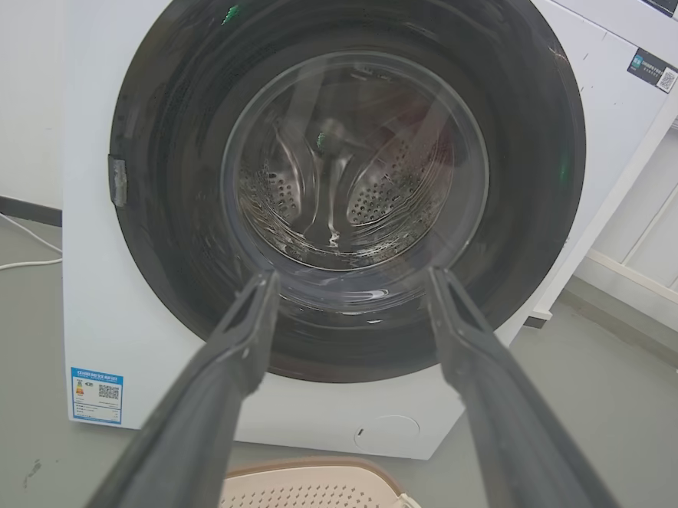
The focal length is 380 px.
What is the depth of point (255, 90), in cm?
37.3
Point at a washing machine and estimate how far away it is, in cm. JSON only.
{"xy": [340, 139], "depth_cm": 44.7}
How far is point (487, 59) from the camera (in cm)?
35.4
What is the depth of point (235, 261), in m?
0.46
